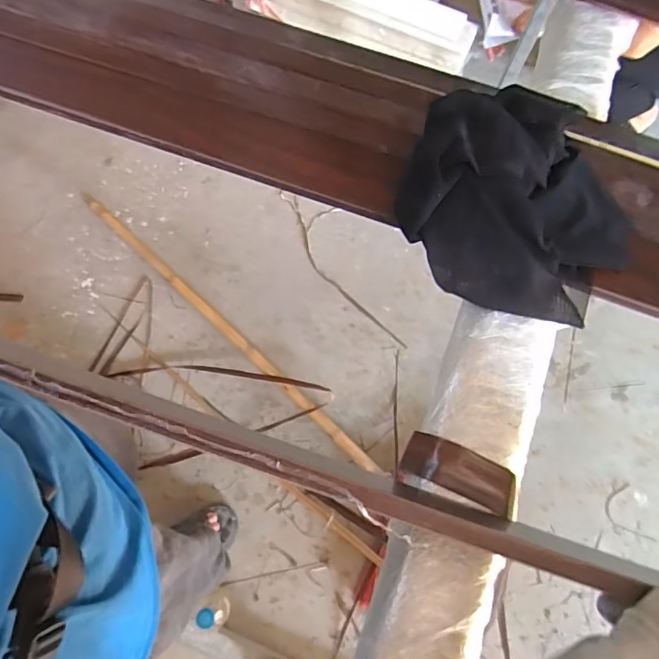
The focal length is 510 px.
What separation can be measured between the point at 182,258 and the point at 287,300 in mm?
303

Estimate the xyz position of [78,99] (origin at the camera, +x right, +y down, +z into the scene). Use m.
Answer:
(-0.180, -0.165, 0.367)

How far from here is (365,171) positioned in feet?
1.168

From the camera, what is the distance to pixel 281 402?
124.8 centimetres

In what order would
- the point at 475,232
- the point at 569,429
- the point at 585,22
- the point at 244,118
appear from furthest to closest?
the point at 569,429, the point at 585,22, the point at 244,118, the point at 475,232

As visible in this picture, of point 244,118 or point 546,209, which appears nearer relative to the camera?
point 546,209

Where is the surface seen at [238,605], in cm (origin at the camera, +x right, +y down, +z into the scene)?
(-19.5, 59.1, 109.5)

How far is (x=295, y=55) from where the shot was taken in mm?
395

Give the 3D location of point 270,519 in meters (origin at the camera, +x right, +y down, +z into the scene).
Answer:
(-0.134, 0.429, 1.155)

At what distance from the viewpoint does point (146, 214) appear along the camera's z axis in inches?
55.20

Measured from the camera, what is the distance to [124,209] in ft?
4.581

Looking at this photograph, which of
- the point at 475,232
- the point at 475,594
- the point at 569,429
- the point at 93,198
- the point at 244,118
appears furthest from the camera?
the point at 93,198

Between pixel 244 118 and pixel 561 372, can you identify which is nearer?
pixel 244 118

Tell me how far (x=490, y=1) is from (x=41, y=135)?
1.264 m

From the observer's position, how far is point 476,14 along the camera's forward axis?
1.358 meters

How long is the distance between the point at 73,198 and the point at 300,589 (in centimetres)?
114.6

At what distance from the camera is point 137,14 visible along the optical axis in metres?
0.405

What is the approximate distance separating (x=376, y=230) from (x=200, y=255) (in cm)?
47.4

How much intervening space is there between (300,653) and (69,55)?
1.108 m

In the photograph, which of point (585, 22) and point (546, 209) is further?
point (585, 22)

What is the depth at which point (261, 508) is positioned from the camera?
1.158m

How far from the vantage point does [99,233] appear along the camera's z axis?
1364mm

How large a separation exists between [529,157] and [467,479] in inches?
7.44
